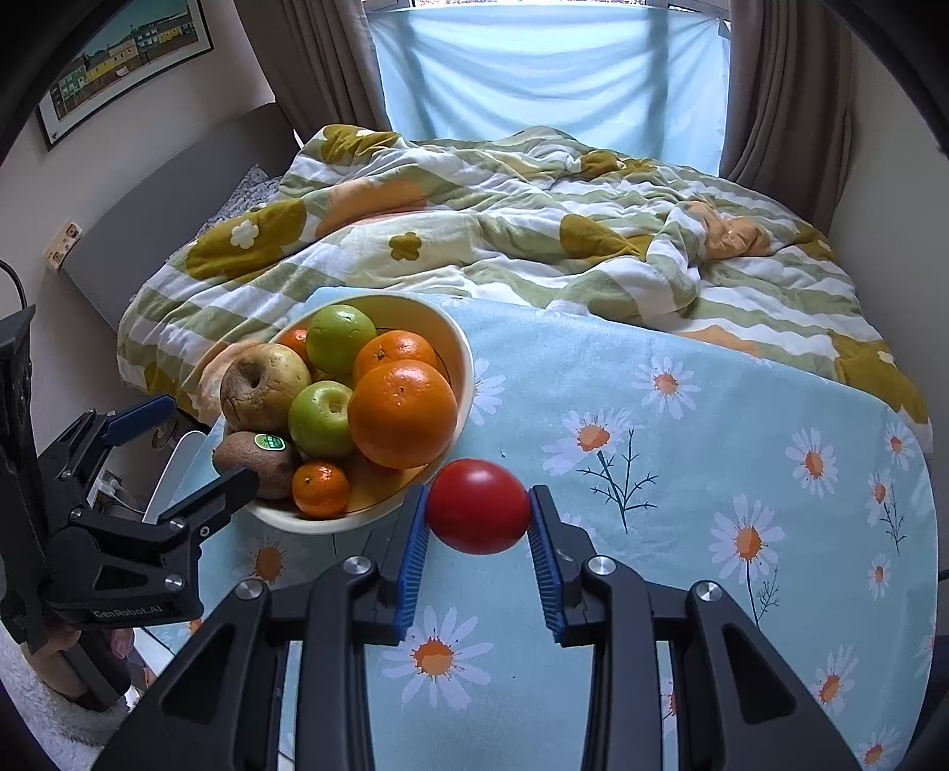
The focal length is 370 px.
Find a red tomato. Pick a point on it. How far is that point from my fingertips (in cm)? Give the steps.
Where the fingertips would meet: at (478, 505), depth ≈ 12.9 cm
Red tomato: at (478, 506), depth ≈ 10.5 cm
Ahead = object depth − fingertip depth = 10.5 − 12.9 = -2.4 cm
Right of the fingertips ≈ 0.0 cm
Down from the fingertips ≈ -0.7 cm
Total distance = √(ahead² + right² + down²) = √((-2.4)² + 0.0² + (-0.7)²) = 2.5 cm
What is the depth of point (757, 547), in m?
0.171
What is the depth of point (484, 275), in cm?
59.8
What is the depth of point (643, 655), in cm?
4.9
